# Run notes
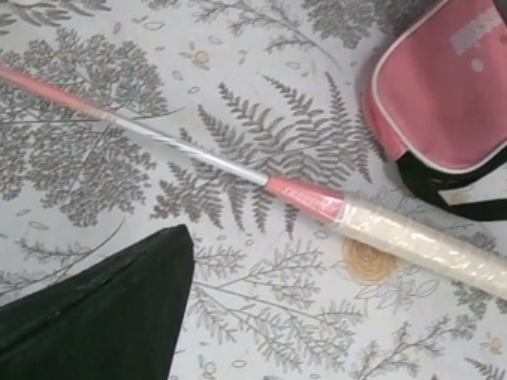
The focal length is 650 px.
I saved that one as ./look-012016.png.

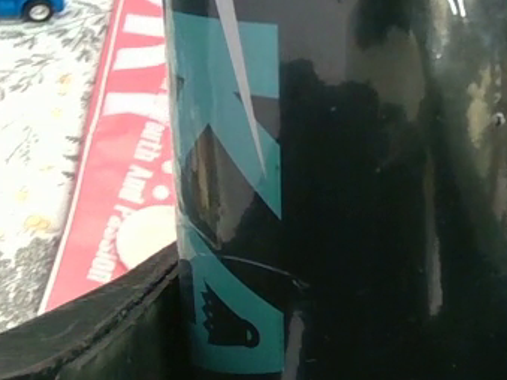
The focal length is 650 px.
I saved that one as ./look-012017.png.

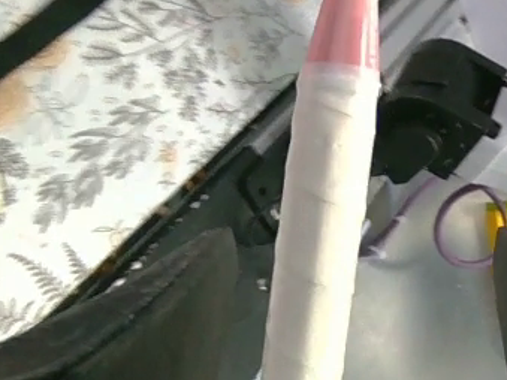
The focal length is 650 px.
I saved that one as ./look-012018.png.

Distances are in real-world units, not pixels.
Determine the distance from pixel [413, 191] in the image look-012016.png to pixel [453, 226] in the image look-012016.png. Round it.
5 centimetres
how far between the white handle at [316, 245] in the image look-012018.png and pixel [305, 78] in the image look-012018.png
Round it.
5 centimetres
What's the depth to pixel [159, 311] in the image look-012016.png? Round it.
13 centimetres
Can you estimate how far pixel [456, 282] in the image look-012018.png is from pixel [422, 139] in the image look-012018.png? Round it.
29 centimetres
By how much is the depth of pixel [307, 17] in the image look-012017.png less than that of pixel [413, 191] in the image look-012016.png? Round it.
34 centimetres
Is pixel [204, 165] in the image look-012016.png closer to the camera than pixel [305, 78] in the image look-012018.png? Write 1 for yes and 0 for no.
0
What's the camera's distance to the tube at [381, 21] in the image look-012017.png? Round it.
7 centimetres
